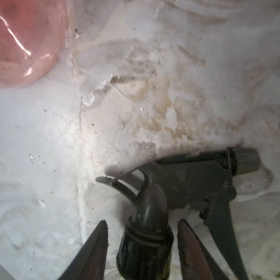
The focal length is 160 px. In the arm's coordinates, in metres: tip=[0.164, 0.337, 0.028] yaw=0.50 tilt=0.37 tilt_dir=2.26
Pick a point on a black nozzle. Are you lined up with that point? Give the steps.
Black nozzle: at (189, 179)
Going straight down, the gripper lands at: (144, 228)
Offset right in the image ≈ 0.026 m
Offset up in the image ≈ 0.029 m
Image right, in the arm's axes = (cos(yaw), sin(yaw)) = (cos(0.50), sin(0.50)) = (0.878, 0.479)
Image up, in the arm's axes = (-sin(yaw), cos(yaw)) = (-0.479, 0.878)
Move = offset right × image right + offset up × image up = 0.026 × (0.878, 0.479) + 0.029 × (-0.479, 0.878) = (0.009, 0.038) m
Goal = tip + move = (0.164, 0.337) + (0.009, 0.038) = (0.173, 0.375) m
Length of the move = √(0.009² + 0.038²) = 0.039 m
Lined up (within 0.02 m)? 0.039 ≥ 0.02, so no
